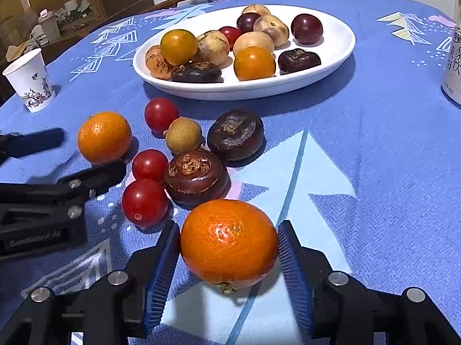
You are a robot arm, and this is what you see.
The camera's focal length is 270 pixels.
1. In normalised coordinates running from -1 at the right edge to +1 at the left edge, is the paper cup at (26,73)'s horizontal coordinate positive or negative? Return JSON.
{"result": "positive"}
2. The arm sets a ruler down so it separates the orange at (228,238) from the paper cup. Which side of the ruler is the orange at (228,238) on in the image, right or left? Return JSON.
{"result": "right"}
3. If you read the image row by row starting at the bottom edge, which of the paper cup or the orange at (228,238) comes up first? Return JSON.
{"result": "the orange"}
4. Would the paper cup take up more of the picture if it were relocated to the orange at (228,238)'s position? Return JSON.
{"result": "yes"}
